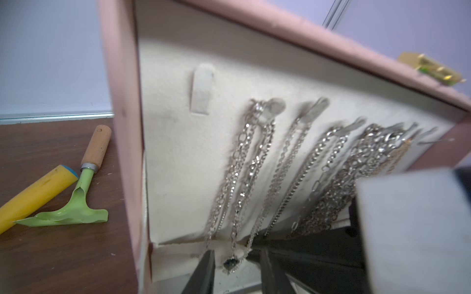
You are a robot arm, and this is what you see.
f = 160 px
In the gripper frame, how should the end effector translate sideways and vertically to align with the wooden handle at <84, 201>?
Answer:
7.9 inches to the left and 2.4 inches down
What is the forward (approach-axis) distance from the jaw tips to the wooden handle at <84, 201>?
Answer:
4.2 inches
